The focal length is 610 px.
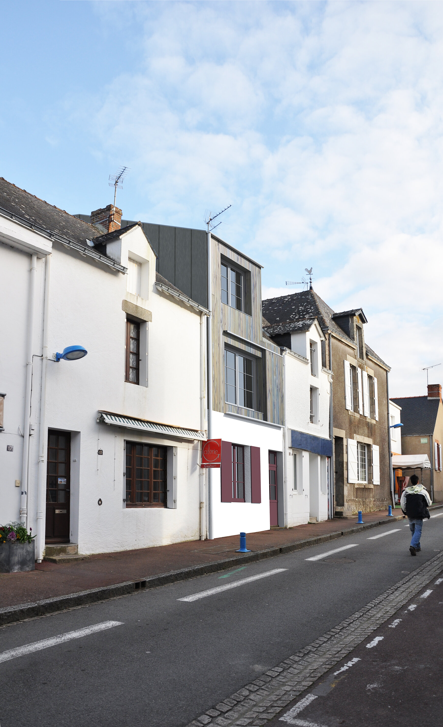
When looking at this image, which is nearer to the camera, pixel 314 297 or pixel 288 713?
pixel 288 713

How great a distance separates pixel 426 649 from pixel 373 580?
387cm

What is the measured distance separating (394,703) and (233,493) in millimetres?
13058

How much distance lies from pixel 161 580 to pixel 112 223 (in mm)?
11328

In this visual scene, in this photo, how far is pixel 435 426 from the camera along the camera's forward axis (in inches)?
1639

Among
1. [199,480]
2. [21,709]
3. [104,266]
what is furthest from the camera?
[199,480]

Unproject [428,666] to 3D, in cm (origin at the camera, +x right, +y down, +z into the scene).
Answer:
(170, 248, 504)

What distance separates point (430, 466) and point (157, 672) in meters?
34.7

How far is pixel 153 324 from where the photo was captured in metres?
14.3

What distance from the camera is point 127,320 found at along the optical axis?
13.9 meters

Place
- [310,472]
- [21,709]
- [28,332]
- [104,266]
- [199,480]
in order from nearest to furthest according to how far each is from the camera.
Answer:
[21,709] < [28,332] < [104,266] < [199,480] < [310,472]

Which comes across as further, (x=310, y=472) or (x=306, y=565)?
(x=310, y=472)

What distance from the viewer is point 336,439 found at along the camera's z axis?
25.3m

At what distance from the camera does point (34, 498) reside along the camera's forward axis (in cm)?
1054

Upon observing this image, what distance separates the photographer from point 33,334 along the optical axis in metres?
10.9

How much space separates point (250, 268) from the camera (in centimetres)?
1903

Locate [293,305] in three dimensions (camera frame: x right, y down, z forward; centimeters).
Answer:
(307, -248, 2609)

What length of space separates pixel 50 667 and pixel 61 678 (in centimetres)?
32

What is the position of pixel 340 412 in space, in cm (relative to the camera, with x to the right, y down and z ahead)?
(494, 201, 2536)

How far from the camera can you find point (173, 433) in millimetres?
13992

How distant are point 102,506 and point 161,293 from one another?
17.3ft

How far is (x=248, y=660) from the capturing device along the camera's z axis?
5211 millimetres

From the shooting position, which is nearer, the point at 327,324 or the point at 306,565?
the point at 306,565
